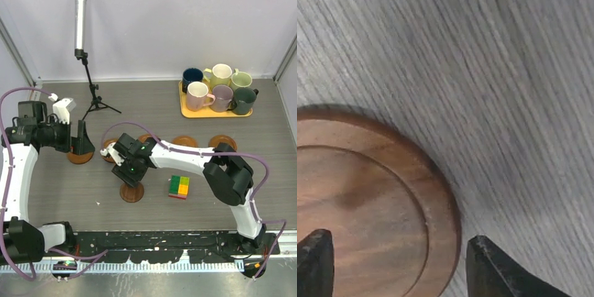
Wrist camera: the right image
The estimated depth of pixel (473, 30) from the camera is 5.6 inches.
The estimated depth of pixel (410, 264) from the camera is 6.6 inches.
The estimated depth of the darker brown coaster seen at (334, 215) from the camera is 6.3 inches.
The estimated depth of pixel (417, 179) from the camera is 6.1 inches.
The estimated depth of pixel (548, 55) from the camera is 5.7 inches.
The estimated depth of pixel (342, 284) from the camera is 6.7 inches.
